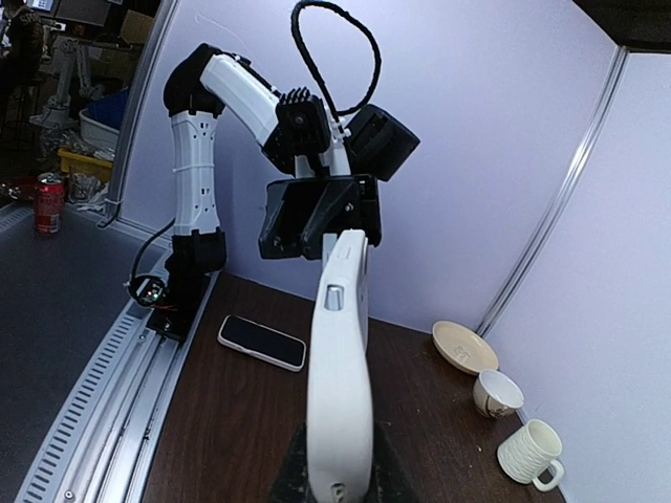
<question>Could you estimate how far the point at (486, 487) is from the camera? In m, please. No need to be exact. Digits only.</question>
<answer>0.46</answer>
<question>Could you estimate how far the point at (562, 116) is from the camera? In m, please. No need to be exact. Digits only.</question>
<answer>0.72</answer>
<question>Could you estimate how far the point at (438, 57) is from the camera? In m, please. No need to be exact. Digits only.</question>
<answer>0.64</answer>
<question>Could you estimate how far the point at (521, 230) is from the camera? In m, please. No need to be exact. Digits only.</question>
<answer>0.85</answer>
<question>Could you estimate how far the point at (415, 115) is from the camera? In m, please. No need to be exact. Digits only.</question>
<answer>0.70</answer>
